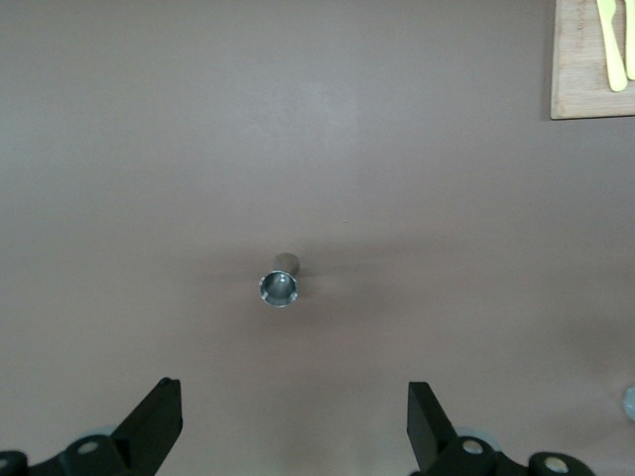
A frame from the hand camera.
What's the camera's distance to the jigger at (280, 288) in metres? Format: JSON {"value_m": 0.503}
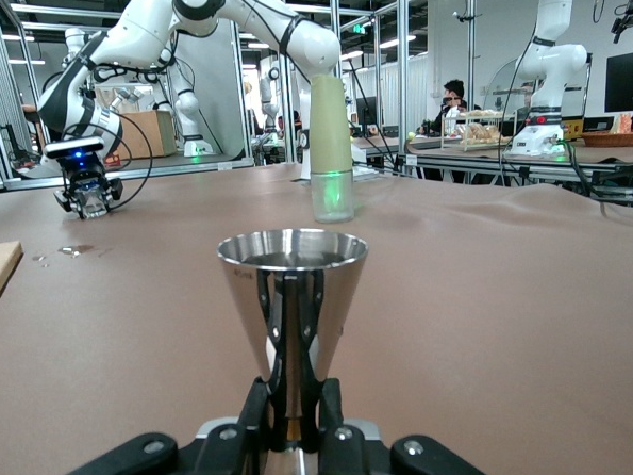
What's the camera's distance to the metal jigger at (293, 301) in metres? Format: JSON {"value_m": 0.110}
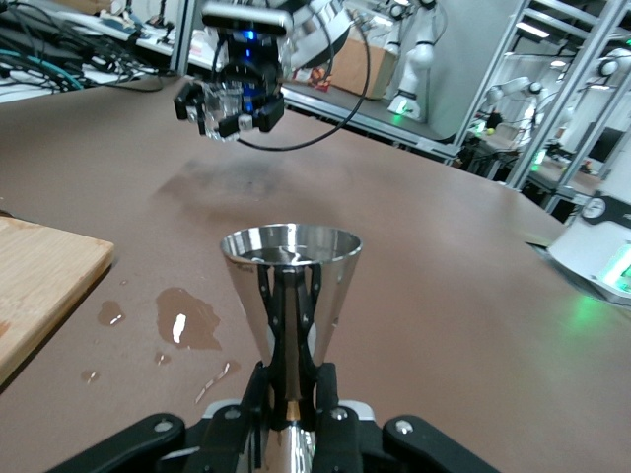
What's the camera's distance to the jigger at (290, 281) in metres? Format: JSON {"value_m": 0.110}
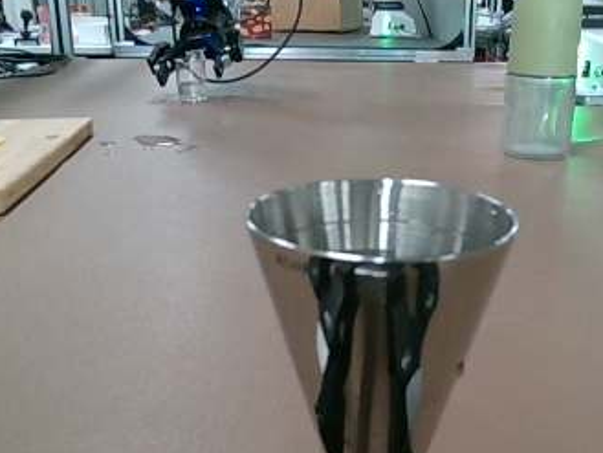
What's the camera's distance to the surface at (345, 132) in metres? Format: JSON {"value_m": 0.858}
